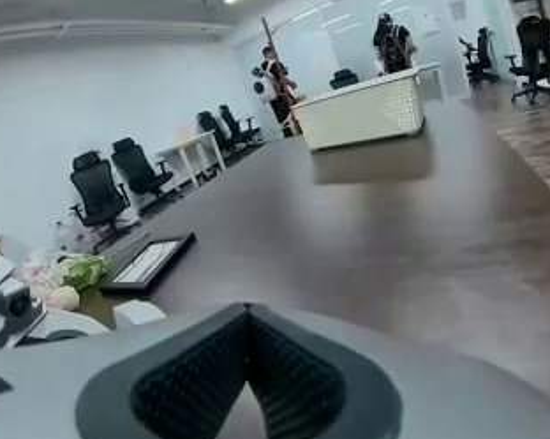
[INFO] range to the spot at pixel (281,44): 468 centimetres.
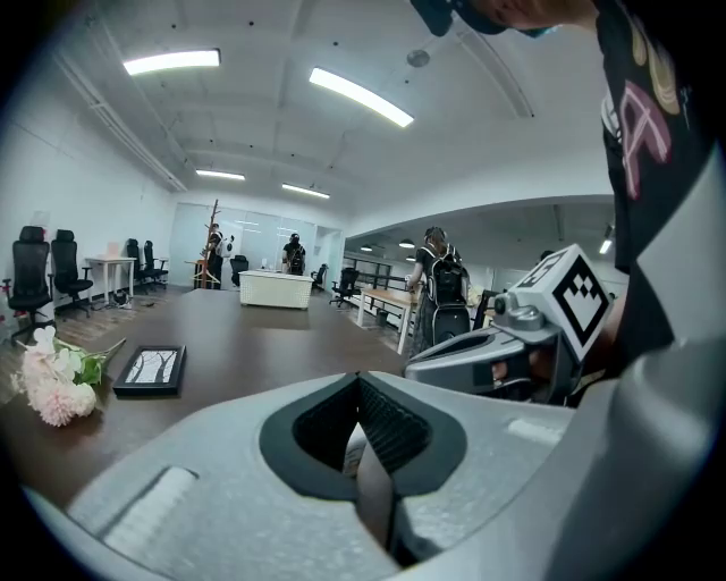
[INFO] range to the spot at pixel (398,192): 355 centimetres.
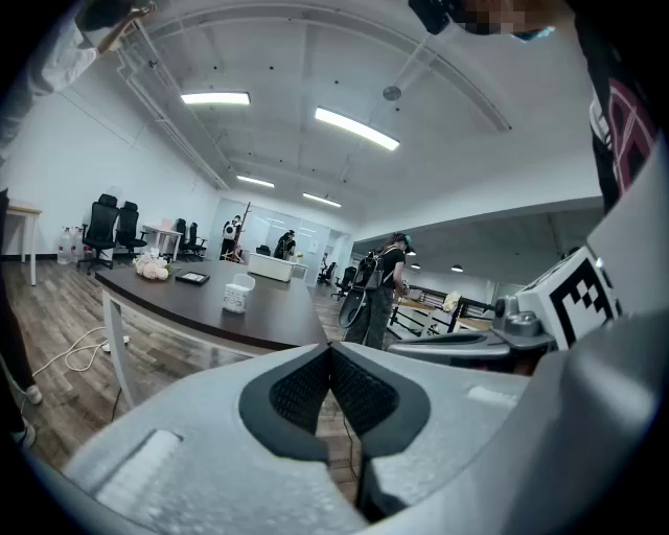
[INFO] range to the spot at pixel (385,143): 189 centimetres.
